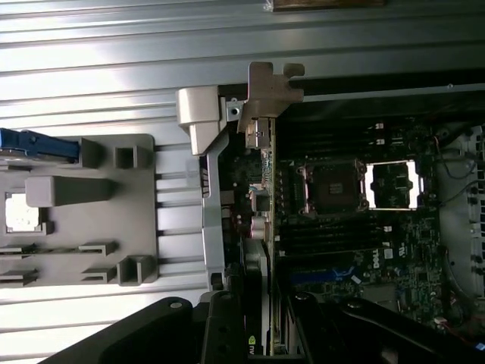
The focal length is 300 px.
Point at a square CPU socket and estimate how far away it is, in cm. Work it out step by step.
Position in the image: (334, 183)
Edges: (305, 190), (363, 185)
Size in the image = √((363 − 305)² + (190 − 185)²) = 58 px
Actual size ≈ 7.9 cm
Distance = focal length × actual size / size in the image = 300 × 7.9 / 58 = 40.9 cm
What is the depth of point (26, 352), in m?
0.42
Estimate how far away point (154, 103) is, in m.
0.42
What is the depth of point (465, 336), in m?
0.41
